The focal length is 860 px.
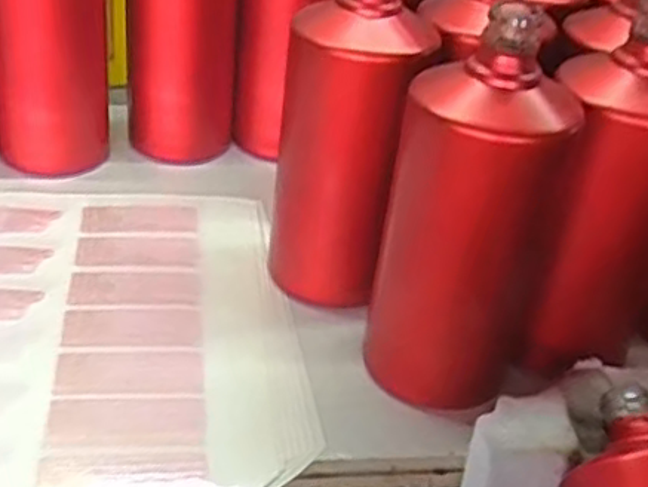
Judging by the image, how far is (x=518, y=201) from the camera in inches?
16.11

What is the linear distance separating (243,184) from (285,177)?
5.28 inches

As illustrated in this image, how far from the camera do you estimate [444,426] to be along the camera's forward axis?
0.456m

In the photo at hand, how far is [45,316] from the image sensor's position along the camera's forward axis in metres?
0.483

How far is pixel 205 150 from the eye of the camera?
0.662 metres

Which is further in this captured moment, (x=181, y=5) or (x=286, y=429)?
(x=181, y=5)

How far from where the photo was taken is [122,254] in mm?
548

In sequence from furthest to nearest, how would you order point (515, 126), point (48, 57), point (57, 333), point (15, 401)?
1. point (48, 57)
2. point (57, 333)
3. point (15, 401)
4. point (515, 126)

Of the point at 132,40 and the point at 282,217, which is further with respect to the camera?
the point at 132,40

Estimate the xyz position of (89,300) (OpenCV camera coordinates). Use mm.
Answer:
(-137, 34, 501)

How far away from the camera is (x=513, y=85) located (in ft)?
1.269

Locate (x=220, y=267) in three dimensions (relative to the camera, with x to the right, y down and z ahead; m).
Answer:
(-0.066, 0.015, 0.543)

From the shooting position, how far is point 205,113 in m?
0.643

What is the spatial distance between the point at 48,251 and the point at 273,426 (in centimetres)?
19.9

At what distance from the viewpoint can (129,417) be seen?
0.434 m

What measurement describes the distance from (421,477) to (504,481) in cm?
4.4

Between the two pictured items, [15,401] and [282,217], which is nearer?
[15,401]

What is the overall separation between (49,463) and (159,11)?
1.109ft

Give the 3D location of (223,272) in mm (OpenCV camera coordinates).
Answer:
(-63, 18, 540)

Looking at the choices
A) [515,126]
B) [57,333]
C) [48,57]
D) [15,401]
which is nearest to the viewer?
[515,126]

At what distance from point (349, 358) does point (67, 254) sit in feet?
0.631

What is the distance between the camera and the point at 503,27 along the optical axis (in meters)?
0.384

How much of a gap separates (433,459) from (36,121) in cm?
36.7
